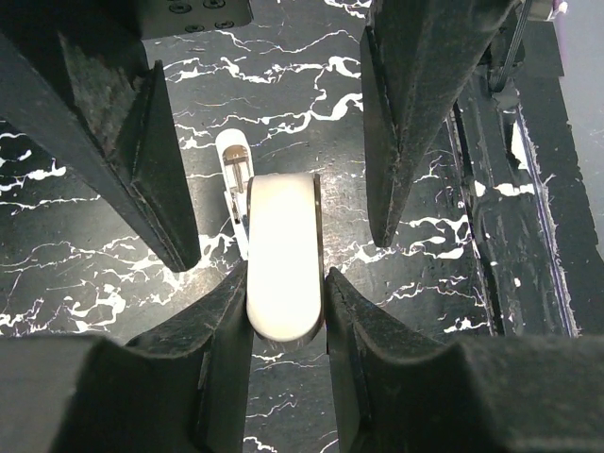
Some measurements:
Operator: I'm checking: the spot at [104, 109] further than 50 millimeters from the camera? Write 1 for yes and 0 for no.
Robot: 1
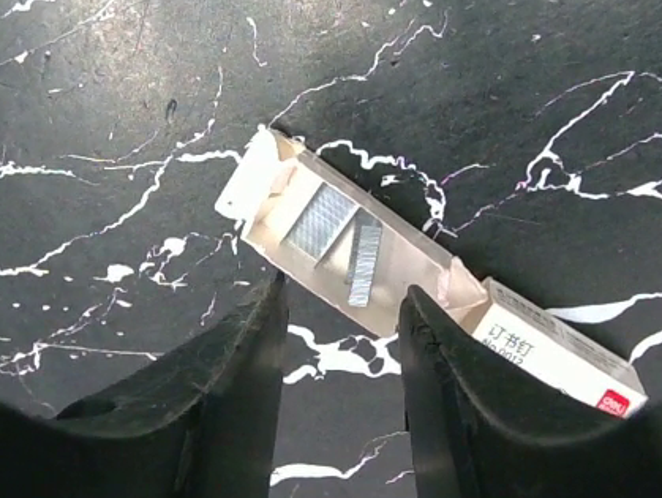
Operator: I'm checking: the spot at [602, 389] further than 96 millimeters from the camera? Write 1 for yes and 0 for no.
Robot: 1
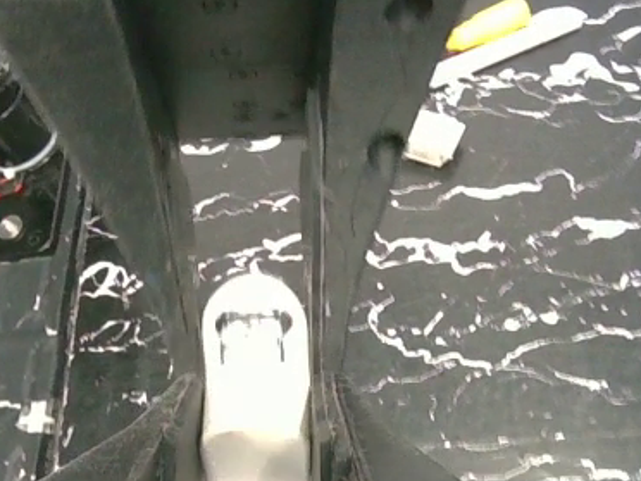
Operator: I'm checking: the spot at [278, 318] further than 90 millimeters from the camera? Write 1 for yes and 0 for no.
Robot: 1
